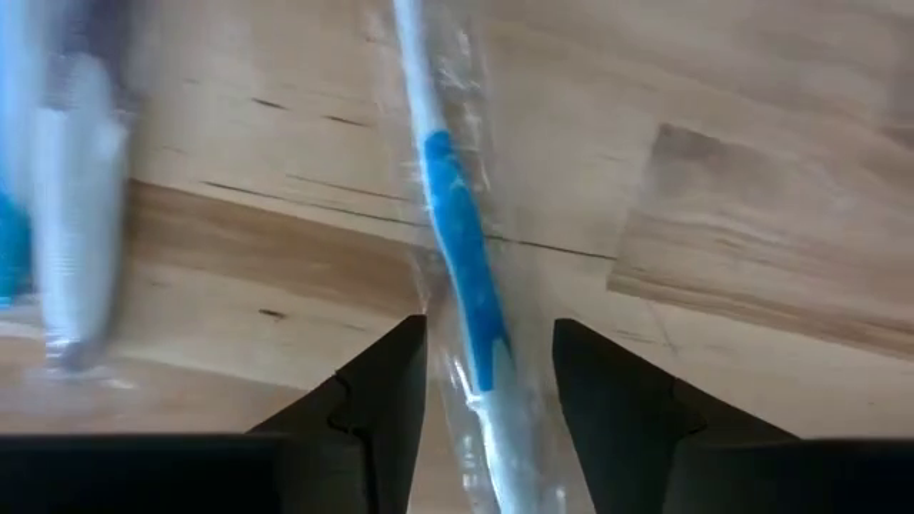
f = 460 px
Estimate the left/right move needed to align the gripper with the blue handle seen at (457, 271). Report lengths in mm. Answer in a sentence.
To be in line with the blue handle seen at (457, 271), the fingertips should slide 11 millimeters left.
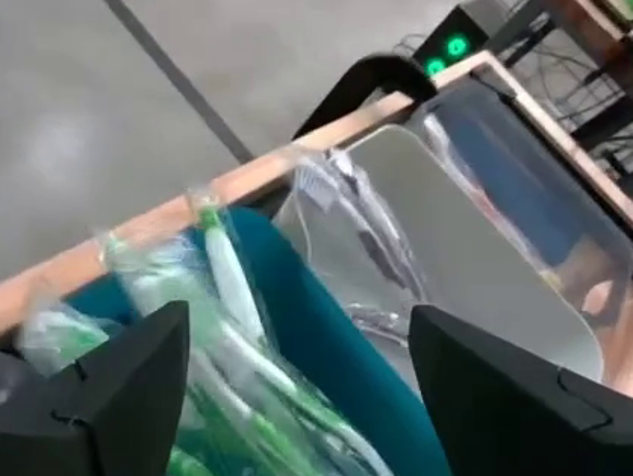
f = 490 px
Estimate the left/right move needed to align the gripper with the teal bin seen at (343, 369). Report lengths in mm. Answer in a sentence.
To be in line with the teal bin seen at (343, 369), the fingertips should slide 31 millimeters right.
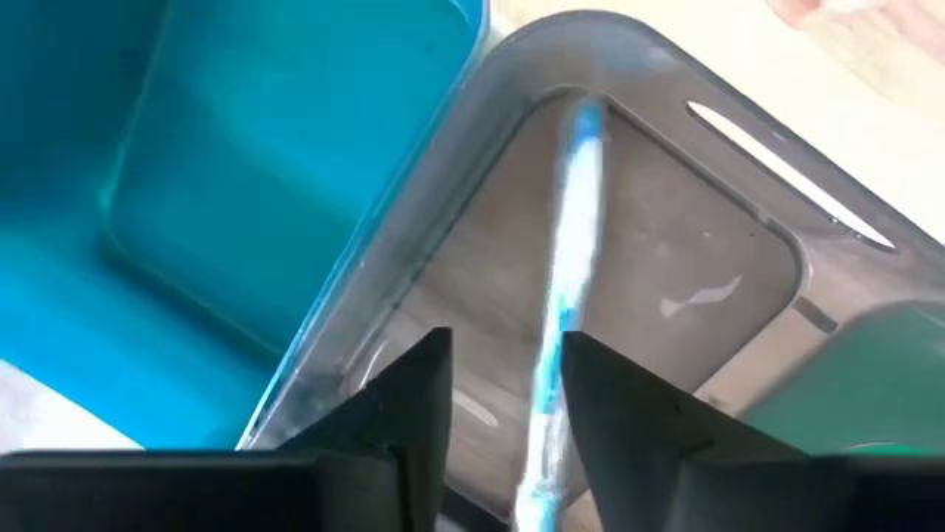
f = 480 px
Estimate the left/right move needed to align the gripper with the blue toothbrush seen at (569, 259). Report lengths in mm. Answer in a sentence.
To be in line with the blue toothbrush seen at (569, 259), the fingertips should slide 25 millimeters right.
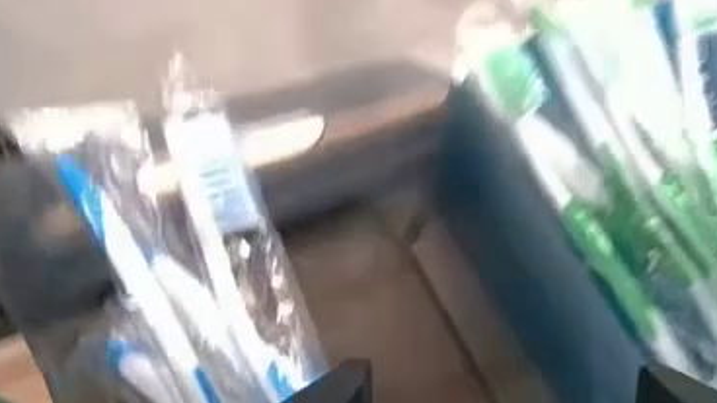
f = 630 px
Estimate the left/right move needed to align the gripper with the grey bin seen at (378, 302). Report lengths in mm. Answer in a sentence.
To be in line with the grey bin seen at (378, 302), the fingertips should slide 40 millimeters left.
